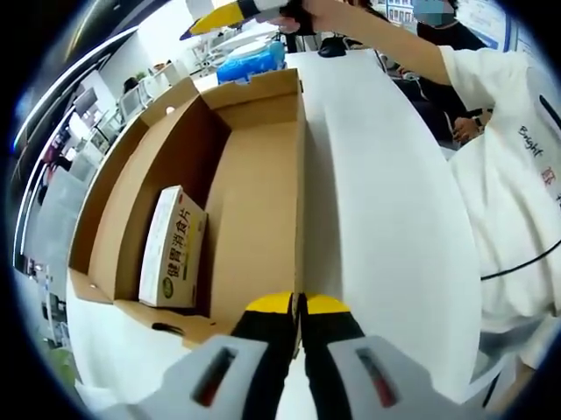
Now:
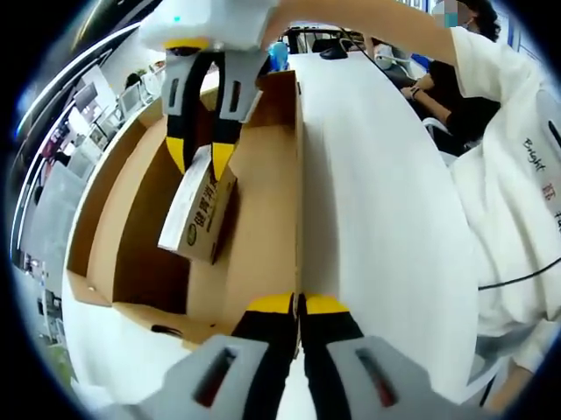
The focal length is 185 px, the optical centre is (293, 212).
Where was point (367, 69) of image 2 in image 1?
[367, 66]
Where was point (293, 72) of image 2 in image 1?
[295, 69]
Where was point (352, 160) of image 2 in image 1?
[353, 157]
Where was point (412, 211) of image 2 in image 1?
[414, 206]
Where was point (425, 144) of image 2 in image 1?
[425, 140]
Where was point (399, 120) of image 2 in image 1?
[399, 116]
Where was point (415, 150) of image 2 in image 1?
[415, 146]
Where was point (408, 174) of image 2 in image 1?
[410, 170]
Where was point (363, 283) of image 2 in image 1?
[366, 280]
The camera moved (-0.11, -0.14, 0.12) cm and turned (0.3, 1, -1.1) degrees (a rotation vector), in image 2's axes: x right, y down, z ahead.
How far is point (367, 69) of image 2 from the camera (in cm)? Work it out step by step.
Same point in image 1: (367, 66)
Lens distortion: too large to triangulate
Estimated depth: about 37.5 cm
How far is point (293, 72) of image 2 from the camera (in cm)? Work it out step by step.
Same point in image 1: (295, 69)
Lens distortion: too large to triangulate
Estimated depth: about 19.0 cm
